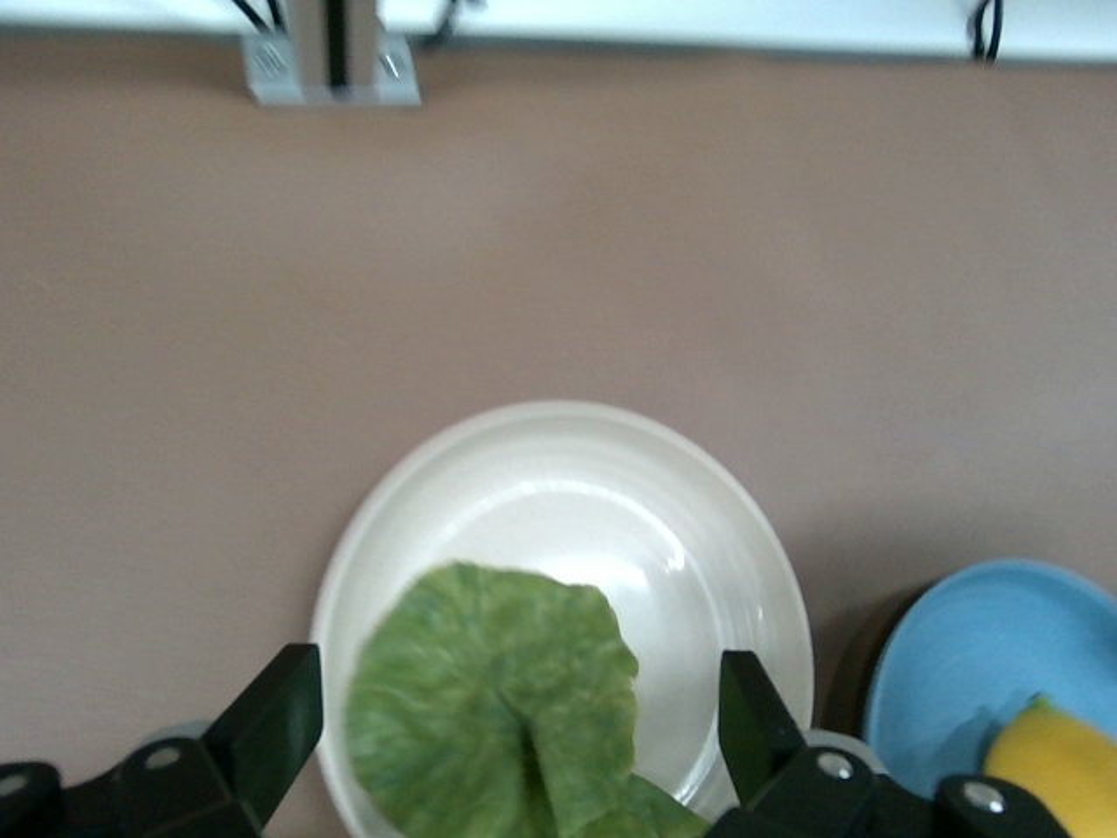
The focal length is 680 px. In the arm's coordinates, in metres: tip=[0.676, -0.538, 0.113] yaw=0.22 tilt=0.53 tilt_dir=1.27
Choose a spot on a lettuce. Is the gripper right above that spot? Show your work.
Lettuce: pixel (500, 700)
Going straight down, the gripper lands at: (465, 685)
Error right in the picture ≈ 0.013 m
Error up in the picture ≈ -0.006 m
Picture right, in the arm's axes = (cos(yaw), sin(yaw)) = (cos(0.22), sin(0.22)) = (0.976, 0.218)
Picture up, in the arm's axes = (-sin(yaw), cos(yaw)) = (-0.218, 0.976)
Move = error right * picture right + error up * picture up = 0.013 * (0.976, 0.218) + (-0.006) * (-0.218, 0.976) = (0.014, -0.003) m
New position = tip + move = (0.676, -0.538) + (0.014, -0.003) = (0.690, -0.541) m
Distance to move = sqrt(0.014^2 + (-0.003)^2) = 0.014 m
Lined up (within 0.02 m)? 0.014 < 0.02, so yes
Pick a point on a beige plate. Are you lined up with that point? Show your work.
Beige plate: pixel (578, 453)
Going straight down, the gripper lands at: (465, 685)
Error right in the picture ≈ 0.046 m
Error up in the picture ≈ 0.094 m
Picture right, in the arm's axes = (cos(yaw), sin(yaw)) = (cos(0.22), sin(0.22)) = (0.976, 0.218)
Picture up, in the arm's axes = (-sin(yaw), cos(yaw)) = (-0.218, 0.976)
Move = error right * picture right + error up * picture up = 0.046 * (0.976, 0.218) + 0.094 * (-0.218, 0.976) = (0.024, 0.102) m
New position = tip + move = (0.676, -0.538) + (0.024, 0.102) = (0.700, -0.436) m
Distance to move = sqrt(0.024^2 + 0.102^2) = 0.105 m
Lined up (within 0.02 m)? 0.105 >= 0.02, so no
